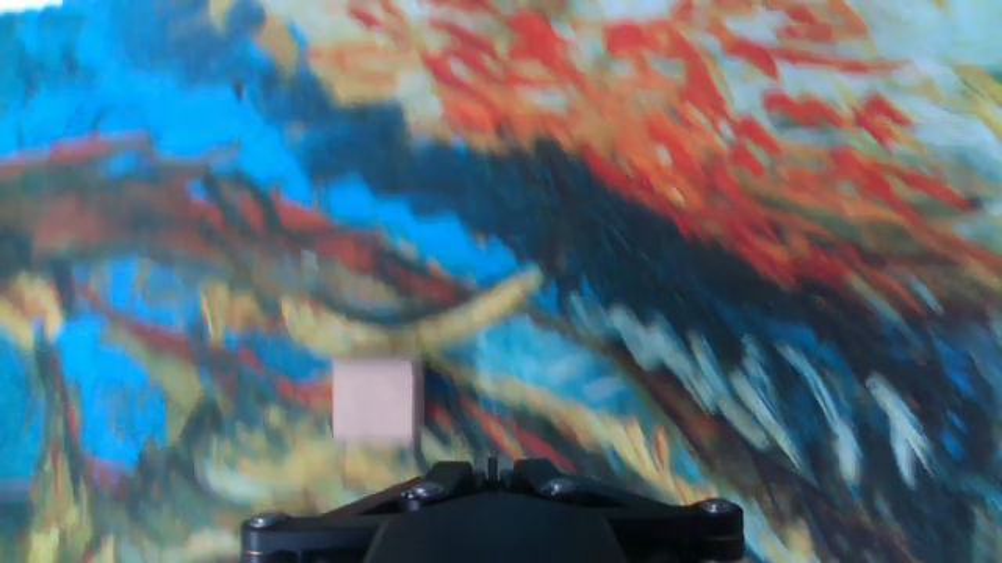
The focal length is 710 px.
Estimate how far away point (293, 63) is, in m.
0.276
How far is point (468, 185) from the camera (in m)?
0.279
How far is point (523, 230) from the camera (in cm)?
28.0
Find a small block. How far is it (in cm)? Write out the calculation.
Pixel: (378, 398)
Edges: (334, 401), (423, 401)
Apparent size = 423 - 334 = 89 px
Physical size ≈ 3.3 cm
Depth = focal length × physical size / apparent size = 710 × 3.3 / 89 = 26.3 cm
